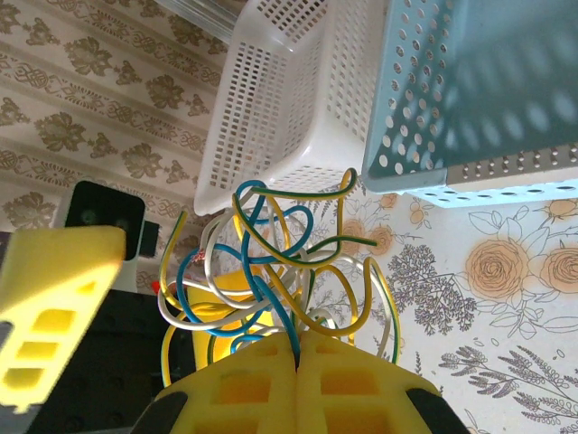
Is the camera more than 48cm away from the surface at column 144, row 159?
Yes
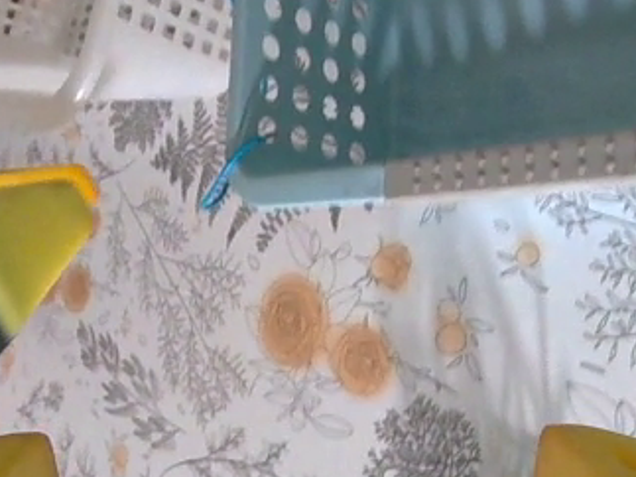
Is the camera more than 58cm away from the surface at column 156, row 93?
No
